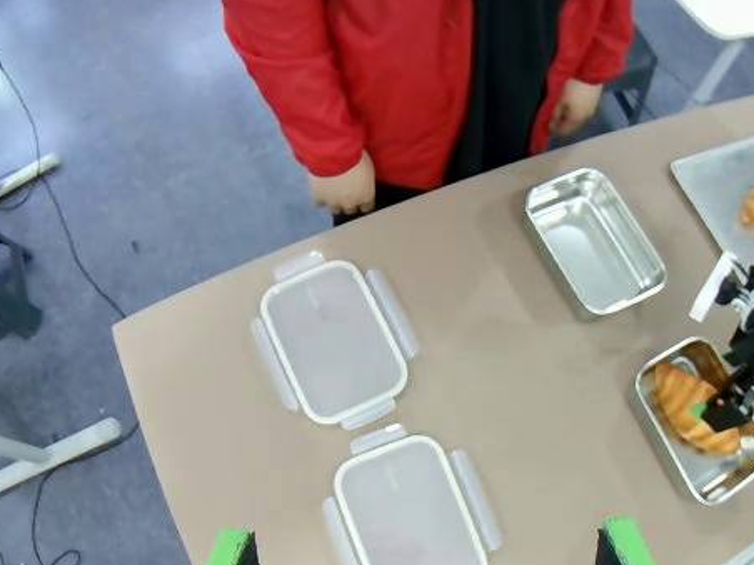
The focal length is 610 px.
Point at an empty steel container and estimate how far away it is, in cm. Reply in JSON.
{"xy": [598, 239], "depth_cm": 77.5}
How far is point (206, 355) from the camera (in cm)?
69.6
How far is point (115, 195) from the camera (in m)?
1.704
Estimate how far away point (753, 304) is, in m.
0.508
